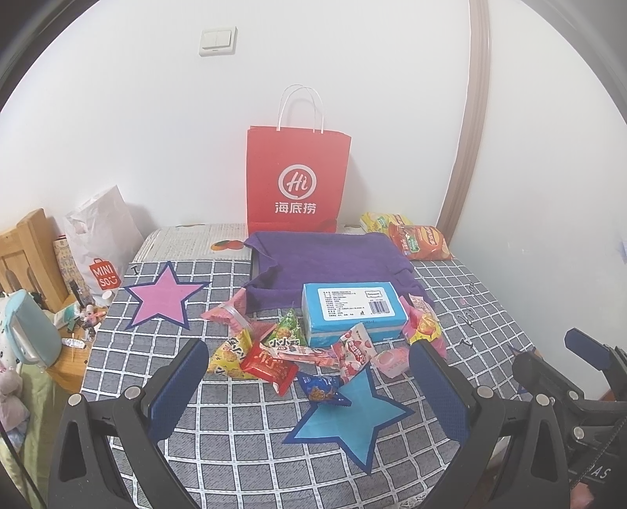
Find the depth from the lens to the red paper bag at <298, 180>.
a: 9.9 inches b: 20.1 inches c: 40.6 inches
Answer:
b: 20.1 inches
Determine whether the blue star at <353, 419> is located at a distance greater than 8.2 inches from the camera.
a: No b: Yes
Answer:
b: Yes
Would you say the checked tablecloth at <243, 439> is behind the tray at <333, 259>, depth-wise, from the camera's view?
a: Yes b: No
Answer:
b: No
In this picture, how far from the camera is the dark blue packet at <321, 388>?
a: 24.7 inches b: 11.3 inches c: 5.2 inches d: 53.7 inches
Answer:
b: 11.3 inches
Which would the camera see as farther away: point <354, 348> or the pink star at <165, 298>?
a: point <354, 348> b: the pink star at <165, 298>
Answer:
b: the pink star at <165, 298>
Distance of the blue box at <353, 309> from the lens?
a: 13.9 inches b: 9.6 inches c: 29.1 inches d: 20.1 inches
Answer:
a: 13.9 inches
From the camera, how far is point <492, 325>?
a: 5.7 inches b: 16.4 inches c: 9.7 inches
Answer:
b: 16.4 inches
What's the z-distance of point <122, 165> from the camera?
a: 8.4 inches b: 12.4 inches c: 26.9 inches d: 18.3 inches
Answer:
d: 18.3 inches
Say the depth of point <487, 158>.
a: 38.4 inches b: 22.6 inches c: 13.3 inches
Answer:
b: 22.6 inches
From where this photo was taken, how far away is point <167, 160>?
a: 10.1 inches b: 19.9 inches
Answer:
b: 19.9 inches
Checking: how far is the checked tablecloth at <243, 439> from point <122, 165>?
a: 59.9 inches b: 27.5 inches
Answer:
b: 27.5 inches
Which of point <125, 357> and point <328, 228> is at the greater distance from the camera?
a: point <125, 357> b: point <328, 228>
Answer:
b: point <328, 228>
